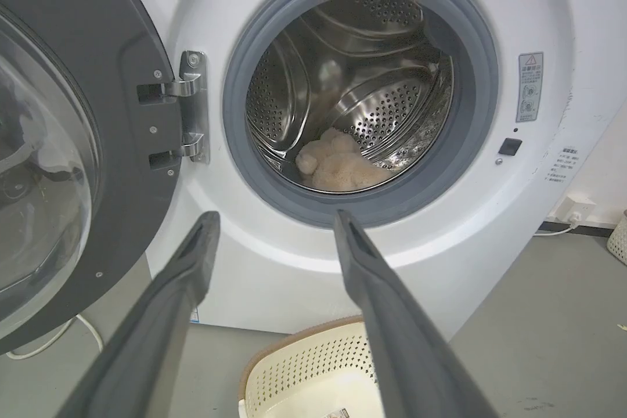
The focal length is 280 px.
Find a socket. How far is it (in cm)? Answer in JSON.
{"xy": [578, 205], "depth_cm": 95.5}
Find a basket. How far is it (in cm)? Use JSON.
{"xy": [309, 376], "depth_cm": 53.8}
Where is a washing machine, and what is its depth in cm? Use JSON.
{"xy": [121, 116], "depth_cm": 27.9}
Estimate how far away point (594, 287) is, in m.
0.83
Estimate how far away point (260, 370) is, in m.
0.45
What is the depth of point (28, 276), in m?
0.28
